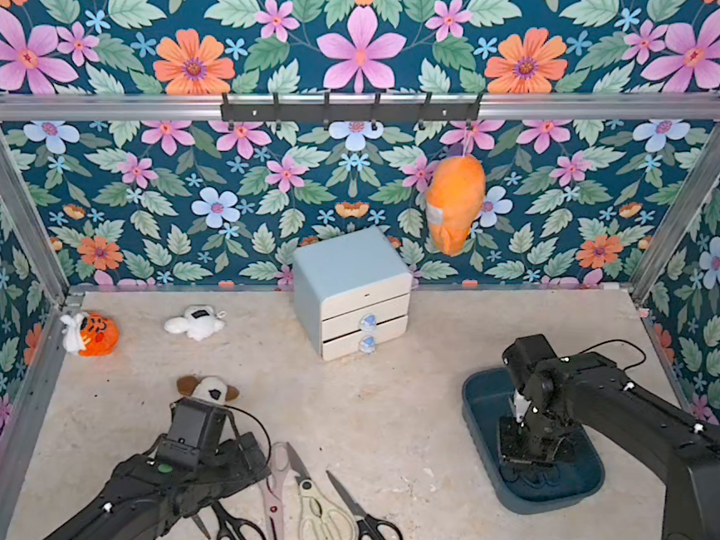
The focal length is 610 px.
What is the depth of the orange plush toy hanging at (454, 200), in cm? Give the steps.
Real size ≈ 14.7 cm
Endpoints: (433, 241), (474, 159)
Size in pixels = √((474 - 433)² + (241 - 159)²) = 92 px
Distance = focal length · real size / size in pixels = 610 · 14.7 / 92 = 97.5 cm
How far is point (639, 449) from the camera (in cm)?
58.9
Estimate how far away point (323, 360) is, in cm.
110.7
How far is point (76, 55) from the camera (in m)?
0.902
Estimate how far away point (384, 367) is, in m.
1.116
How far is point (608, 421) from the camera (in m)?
0.627
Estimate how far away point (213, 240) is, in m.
1.187
